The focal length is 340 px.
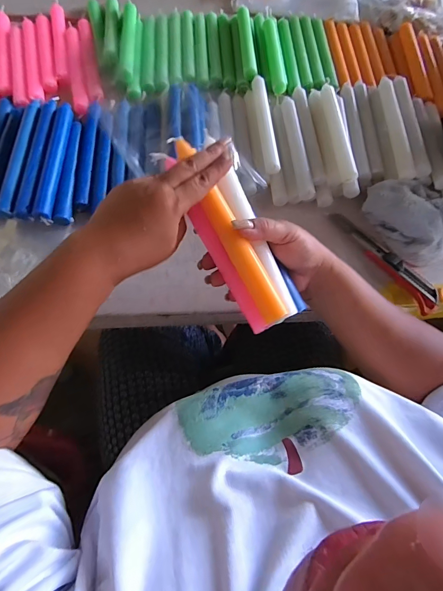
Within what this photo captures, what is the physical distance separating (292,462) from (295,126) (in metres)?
0.470

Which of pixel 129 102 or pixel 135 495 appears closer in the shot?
pixel 135 495

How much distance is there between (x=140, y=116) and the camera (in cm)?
52.4

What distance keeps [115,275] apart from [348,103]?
49.1 centimetres

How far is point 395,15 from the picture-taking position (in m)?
0.649

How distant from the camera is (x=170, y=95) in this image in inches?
21.30

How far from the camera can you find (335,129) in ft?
1.652

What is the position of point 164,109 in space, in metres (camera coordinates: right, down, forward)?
(-0.091, -0.294, 0.526)

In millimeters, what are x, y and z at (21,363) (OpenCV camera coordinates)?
(-155, 52, 267)

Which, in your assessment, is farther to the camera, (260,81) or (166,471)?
(260,81)

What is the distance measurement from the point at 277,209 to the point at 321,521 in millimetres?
391

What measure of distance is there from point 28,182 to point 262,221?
0.334 meters

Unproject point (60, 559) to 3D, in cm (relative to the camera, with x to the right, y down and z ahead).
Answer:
(-9.4, 15.4, 20.7)

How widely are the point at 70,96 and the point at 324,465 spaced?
0.618 m

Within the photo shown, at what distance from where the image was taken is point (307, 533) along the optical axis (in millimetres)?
200

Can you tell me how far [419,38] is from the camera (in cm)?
61.9

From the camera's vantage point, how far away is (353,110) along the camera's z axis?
53.7 cm

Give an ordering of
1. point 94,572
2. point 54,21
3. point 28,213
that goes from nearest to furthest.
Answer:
point 94,572 → point 28,213 → point 54,21

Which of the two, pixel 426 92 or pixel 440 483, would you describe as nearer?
pixel 440 483

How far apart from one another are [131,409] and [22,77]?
567mm

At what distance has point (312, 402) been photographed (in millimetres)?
285

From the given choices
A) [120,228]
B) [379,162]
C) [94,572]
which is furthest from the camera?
[379,162]

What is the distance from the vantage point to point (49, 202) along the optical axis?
0.441 m
